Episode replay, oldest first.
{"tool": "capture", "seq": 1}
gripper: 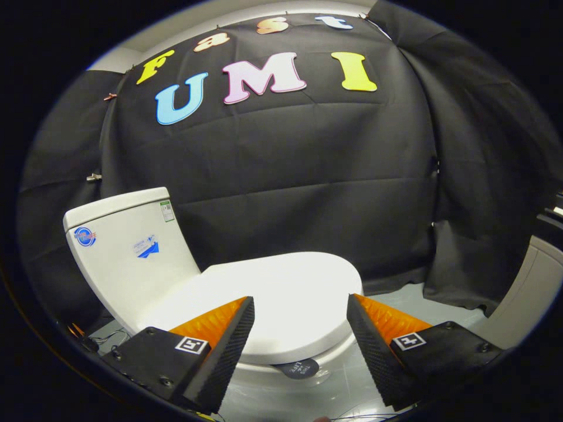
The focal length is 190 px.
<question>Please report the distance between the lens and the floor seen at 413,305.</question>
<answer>Looking through the camera, the floor seen at 413,305 is about 67.2 cm away.</answer>
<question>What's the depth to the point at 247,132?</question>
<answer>From the lens, the point at 247,132 is about 72.0 cm away.</answer>
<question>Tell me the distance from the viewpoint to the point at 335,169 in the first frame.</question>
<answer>The point at 335,169 in the first frame is at a depth of 72.6 cm.</answer>
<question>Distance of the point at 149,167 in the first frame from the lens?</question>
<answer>As far as I can tell, the point at 149,167 in the first frame is 81.9 cm from the camera.</answer>
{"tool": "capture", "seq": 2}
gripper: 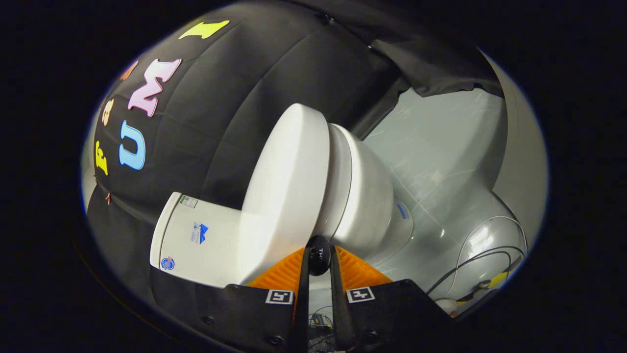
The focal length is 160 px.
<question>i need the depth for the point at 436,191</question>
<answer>From where the picture was taken, the point at 436,191 is about 47.8 cm away.</answer>
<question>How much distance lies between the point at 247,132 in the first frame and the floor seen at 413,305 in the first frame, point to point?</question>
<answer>In the real scene, the point at 247,132 in the first frame and the floor seen at 413,305 in the first frame are separated by 124.5 cm, point to point.</answer>
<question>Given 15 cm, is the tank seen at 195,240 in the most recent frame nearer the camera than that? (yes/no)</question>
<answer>no</answer>
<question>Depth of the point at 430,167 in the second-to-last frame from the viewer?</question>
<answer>As far as I can tell, the point at 430,167 in the second-to-last frame is 65.6 cm from the camera.</answer>
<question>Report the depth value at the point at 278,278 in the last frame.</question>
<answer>The point at 278,278 in the last frame has a depth from the camera of 8.7 cm.</answer>
